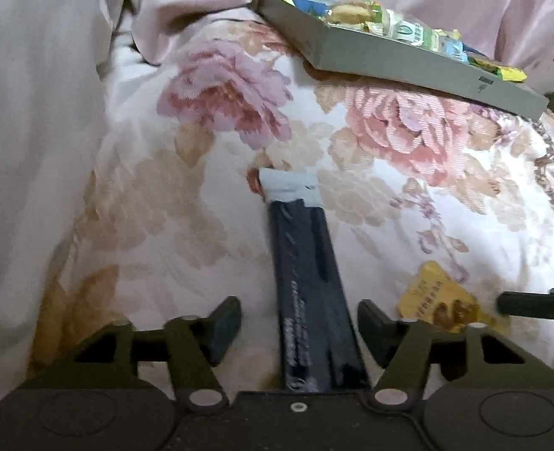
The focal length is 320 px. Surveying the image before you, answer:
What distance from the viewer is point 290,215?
0.620ft

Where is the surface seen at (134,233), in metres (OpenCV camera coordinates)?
(-0.084, 0.004, 0.173)

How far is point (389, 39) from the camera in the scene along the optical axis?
7.53 inches

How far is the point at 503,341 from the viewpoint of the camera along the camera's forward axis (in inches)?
2.66

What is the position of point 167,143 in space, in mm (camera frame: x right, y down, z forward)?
(-81, -60, 218)

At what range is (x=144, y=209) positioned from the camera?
0.610ft

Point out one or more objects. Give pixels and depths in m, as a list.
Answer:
- floral bedspread (442, 192): 0.255 m
- long dark navy stick packet (310, 290): 0.153 m

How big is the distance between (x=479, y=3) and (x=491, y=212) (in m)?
0.511

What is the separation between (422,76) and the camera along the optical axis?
224mm

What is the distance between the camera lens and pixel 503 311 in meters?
0.183

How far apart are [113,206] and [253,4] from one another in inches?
11.82

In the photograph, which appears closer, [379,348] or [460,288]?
[379,348]

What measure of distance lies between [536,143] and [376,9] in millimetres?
277

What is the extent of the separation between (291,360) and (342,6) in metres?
0.258

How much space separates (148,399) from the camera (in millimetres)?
54

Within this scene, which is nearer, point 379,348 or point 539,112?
point 379,348

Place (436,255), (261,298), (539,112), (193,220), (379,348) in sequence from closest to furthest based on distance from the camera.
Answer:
(379,348)
(261,298)
(193,220)
(436,255)
(539,112)

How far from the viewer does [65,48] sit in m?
0.108
